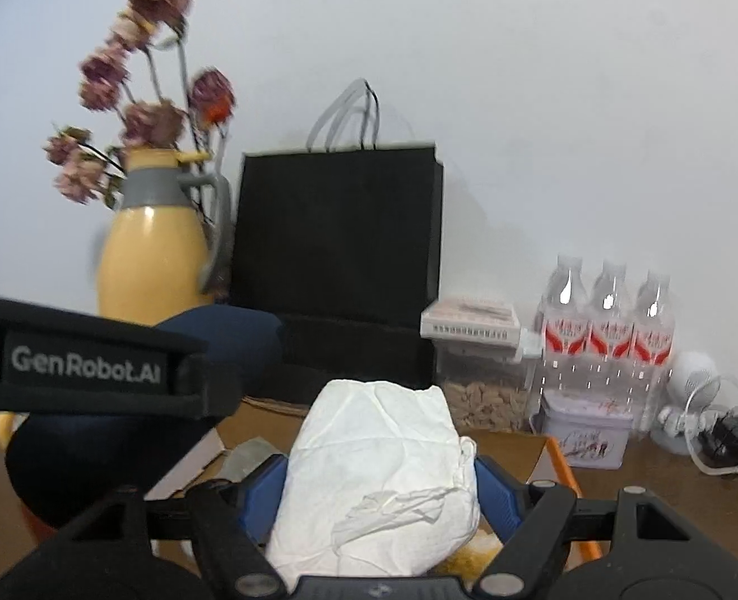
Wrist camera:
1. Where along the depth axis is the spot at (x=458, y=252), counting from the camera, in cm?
Roughly 54.8 centimeters from the viewpoint.
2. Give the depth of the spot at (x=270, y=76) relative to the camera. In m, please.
Depth: 0.593 meters.
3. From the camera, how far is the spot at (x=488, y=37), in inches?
Depth: 19.7 inches.
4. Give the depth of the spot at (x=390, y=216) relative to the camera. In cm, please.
Estimated at 45.1 centimeters.
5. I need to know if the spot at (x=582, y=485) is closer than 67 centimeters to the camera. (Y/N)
Y
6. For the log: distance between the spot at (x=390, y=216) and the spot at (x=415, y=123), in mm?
roughly 188 millimeters
